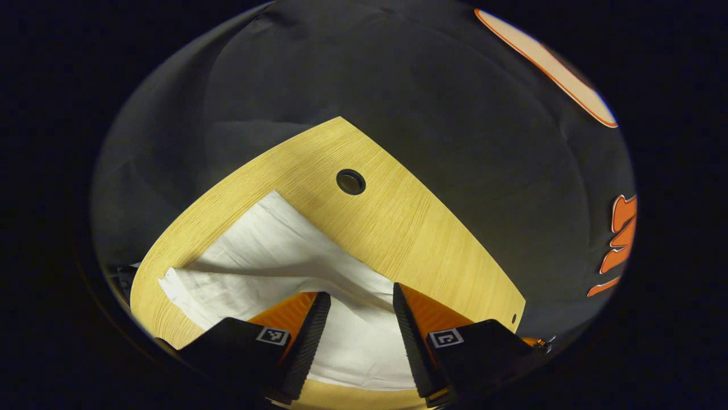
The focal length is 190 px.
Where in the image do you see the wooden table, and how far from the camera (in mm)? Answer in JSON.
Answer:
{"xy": [398, 228], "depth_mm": 311}

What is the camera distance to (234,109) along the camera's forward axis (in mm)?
244

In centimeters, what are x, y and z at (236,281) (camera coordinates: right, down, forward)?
(-14.7, 9.3, 15.8)

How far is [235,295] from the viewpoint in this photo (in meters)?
0.15

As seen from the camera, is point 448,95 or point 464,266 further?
point 464,266

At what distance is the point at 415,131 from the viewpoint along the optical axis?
0.973ft

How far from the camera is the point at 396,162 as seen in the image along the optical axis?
0.39 m

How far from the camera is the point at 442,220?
38.0 cm

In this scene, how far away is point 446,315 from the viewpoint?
89 millimetres

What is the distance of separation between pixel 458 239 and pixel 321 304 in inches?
14.44

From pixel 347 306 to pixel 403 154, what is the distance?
1.084ft

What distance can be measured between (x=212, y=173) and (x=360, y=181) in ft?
1.31

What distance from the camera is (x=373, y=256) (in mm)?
265

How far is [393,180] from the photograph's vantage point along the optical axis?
1.173 ft

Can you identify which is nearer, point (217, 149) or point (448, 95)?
point (448, 95)

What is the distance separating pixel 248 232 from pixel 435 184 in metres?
0.36

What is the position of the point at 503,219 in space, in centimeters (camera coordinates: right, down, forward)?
(31.0, 2.4, 31.9)
